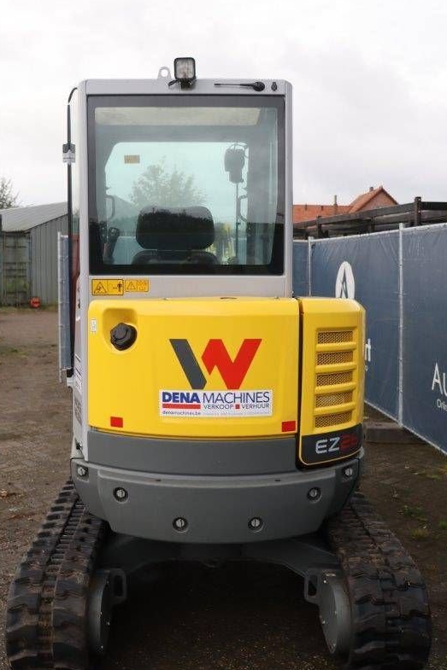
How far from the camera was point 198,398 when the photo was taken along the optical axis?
143 inches

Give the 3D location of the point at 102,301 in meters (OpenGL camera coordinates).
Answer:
(-0.58, 0.16, -3.78)

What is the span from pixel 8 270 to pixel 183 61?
1034 inches

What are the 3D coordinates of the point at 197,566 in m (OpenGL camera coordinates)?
(-0.17, -1.57, -5.25)

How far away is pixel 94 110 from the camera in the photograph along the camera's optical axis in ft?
13.7

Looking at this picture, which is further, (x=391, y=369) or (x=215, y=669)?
(x=391, y=369)

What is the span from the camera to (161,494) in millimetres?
3713

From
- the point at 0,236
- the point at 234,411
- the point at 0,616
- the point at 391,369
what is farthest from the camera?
the point at 0,236

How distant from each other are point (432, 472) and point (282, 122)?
4385mm

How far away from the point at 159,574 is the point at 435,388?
400cm

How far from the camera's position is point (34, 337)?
64.2ft

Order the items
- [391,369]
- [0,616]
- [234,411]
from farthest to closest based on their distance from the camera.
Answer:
[391,369] → [0,616] → [234,411]

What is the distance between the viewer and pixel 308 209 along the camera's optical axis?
180 feet

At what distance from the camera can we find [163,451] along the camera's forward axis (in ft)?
12.1

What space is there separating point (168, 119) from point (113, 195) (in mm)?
518

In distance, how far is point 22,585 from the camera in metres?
3.80

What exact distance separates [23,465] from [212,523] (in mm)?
4513

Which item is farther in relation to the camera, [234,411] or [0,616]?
[0,616]

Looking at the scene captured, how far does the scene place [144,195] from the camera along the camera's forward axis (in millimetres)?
4210

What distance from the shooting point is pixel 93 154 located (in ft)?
13.6

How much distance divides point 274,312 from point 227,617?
1980mm

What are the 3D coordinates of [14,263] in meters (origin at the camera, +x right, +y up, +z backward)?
(-7.82, 2.68, -29.26)
